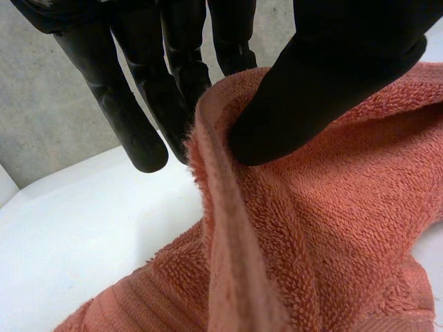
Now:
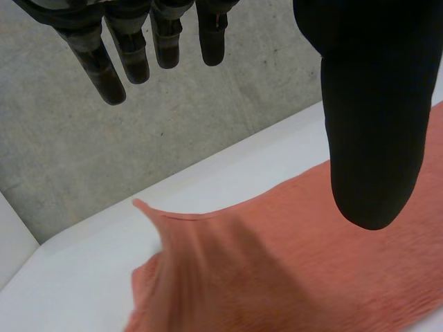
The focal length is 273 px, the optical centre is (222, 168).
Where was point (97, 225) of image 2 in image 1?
[80, 173]
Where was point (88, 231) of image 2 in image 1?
[71, 178]
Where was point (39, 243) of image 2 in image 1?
[19, 188]
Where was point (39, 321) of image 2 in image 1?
[11, 265]
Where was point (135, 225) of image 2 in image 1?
[120, 175]
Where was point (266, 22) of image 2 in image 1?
out of view
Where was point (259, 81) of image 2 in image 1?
[265, 31]
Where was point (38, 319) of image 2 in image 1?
[10, 264]
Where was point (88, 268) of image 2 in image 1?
[67, 216]
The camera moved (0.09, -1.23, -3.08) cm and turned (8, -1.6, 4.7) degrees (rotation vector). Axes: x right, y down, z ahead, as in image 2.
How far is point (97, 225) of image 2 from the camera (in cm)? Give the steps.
Same point in image 1: (80, 173)
Lens distortion: small
Corrected for the turn = (80, 173) rotated by (-8, 1.6, -4.7) degrees = (90, 223)
Parallax in x = 90 - 97 = -7 px, too small to triangulate
Estimated depth ~ 54.8 cm
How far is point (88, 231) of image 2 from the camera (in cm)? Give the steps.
Same point in image 1: (71, 178)
Lens distortion: small
Corrected for the turn = (71, 178) rotated by (-8, 1.6, -4.7) degrees = (81, 228)
Parallax in x = 81 - 88 = -7 px, too small to triangulate
Estimated depth ~ 53.9 cm
